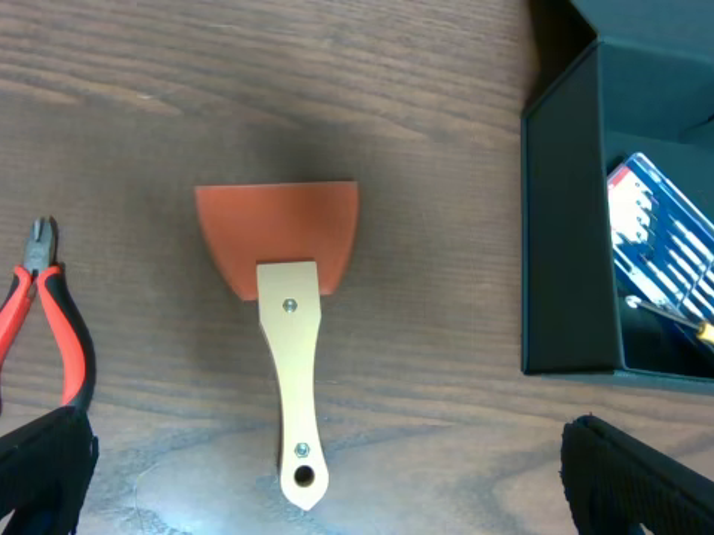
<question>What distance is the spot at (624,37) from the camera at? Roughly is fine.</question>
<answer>About 11 in.</answer>
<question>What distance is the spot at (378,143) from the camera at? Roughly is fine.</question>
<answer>About 12 in.</answer>
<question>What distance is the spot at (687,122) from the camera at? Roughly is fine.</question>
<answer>About 13 in.</answer>
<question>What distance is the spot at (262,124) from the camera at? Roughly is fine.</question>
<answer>About 12 in.</answer>
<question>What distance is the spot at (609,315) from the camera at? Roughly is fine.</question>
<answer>About 9 in.</answer>
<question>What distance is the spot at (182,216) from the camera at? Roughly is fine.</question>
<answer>About 11 in.</answer>
